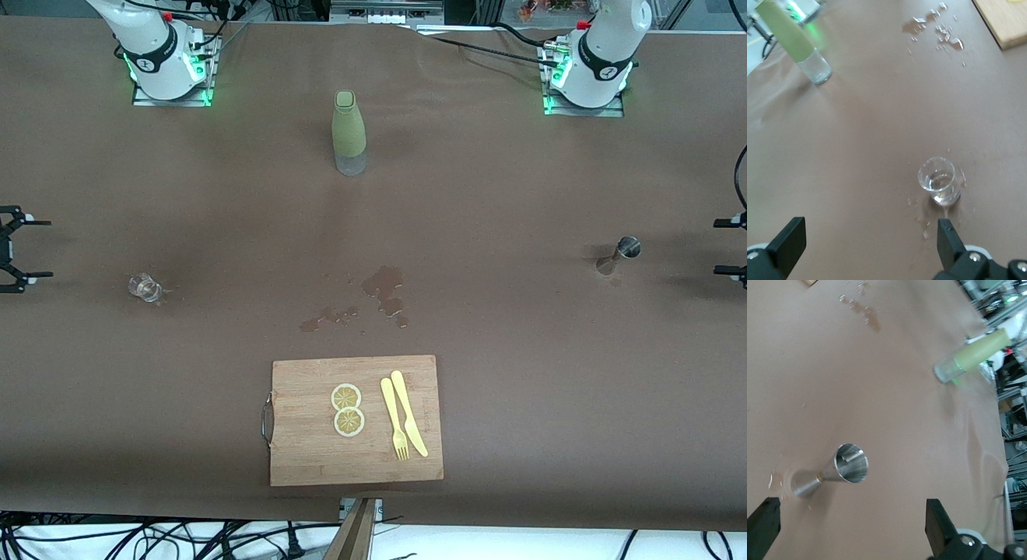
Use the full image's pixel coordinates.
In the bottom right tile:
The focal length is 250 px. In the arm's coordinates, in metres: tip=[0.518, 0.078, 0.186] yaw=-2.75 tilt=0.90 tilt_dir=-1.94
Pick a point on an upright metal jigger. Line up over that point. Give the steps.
Upright metal jigger: at (833, 477)
Going straight down, the gripper lands at: (753, 524)
Offset right in the picture ≈ 0.056 m
Offset up in the picture ≈ 0.048 m
Picture right, in the arm's axes = (cos(yaw), sin(yaw)) = (cos(-2.75), sin(-2.75)) = (-0.924, -0.382)
Picture up, in the arm's axes = (-sin(yaw), cos(yaw)) = (0.382, -0.924)
Move = offset right × picture right + offset up × picture up = 0.056 × (-0.924, -0.382) + 0.048 × (0.382, -0.924) = (-0.033, -0.066) m
New position = tip + move = (0.518, 0.078) + (-0.033, -0.066) = (0.485, 0.012) m
Distance to move = √((-0.033)² + (-0.066)²) = 0.074 m
Already lined up (within 0.02 m)? 0.074 ≥ 0.02, so no
